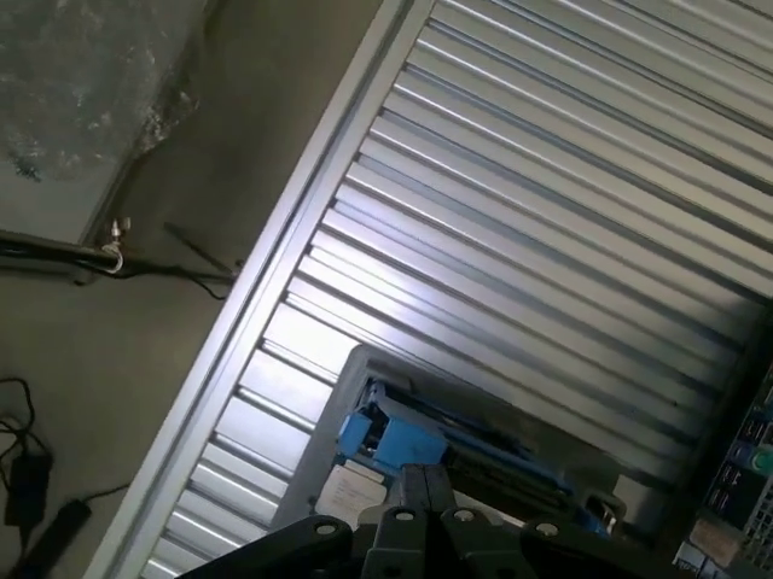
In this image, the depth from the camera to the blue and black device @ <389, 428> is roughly 7.7 inches.
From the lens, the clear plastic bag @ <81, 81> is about 39.8 inches away.
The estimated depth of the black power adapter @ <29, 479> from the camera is 46.0 inches.
